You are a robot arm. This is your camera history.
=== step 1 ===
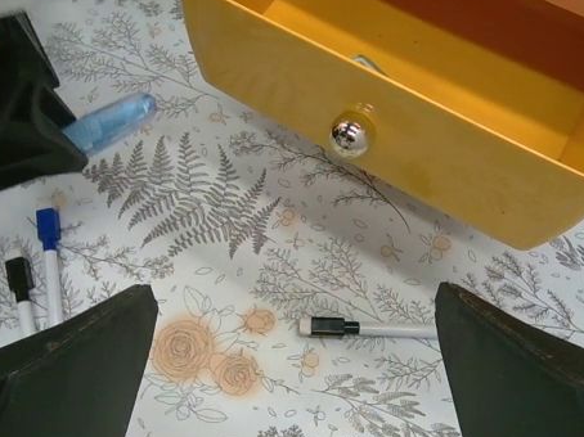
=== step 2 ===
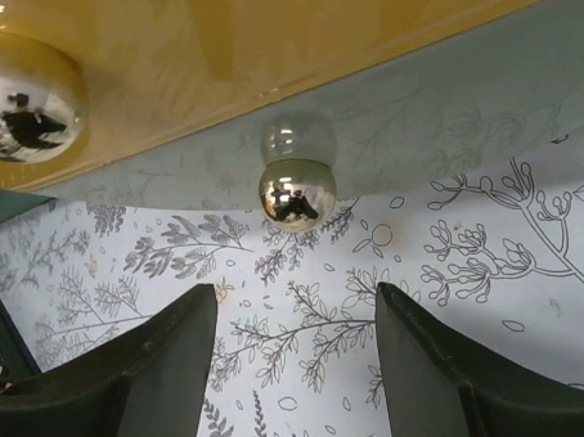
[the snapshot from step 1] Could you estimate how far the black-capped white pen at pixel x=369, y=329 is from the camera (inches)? about 13.6 inches
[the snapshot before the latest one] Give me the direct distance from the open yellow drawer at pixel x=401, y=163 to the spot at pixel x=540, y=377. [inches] about 7.6 inches
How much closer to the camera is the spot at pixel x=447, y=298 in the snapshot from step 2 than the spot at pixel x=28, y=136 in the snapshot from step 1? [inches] 3.7 inches
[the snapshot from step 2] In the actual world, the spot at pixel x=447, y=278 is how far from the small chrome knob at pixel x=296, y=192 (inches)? about 2.7 inches
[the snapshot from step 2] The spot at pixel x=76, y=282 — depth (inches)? about 13.9 inches
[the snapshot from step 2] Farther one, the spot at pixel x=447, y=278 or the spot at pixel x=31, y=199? the spot at pixel x=31, y=199
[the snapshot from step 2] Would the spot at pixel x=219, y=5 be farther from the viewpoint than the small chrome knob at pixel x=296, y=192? no
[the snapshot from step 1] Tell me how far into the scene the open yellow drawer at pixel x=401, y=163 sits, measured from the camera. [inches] about 10.5 inches
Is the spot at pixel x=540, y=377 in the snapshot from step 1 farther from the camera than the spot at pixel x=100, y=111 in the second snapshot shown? no
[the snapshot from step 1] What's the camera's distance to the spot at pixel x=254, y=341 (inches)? about 13.8 inches
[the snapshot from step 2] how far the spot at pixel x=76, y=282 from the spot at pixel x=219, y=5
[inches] about 12.6 inches
